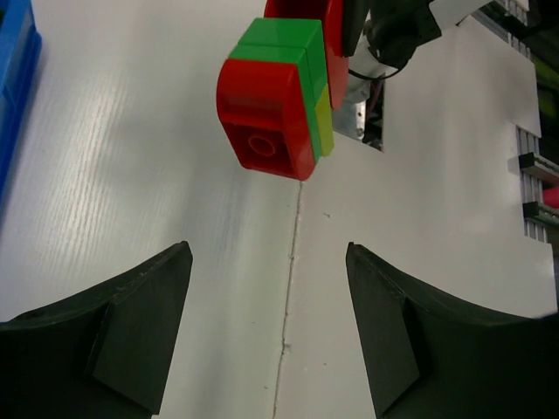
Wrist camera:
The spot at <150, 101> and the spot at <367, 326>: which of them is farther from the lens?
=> The spot at <150, 101>
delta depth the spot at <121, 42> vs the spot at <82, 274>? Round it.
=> 6 cm
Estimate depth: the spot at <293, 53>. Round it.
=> 13 cm
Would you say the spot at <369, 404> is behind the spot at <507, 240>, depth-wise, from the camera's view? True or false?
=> False
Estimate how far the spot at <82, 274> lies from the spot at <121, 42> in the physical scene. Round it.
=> 24 cm
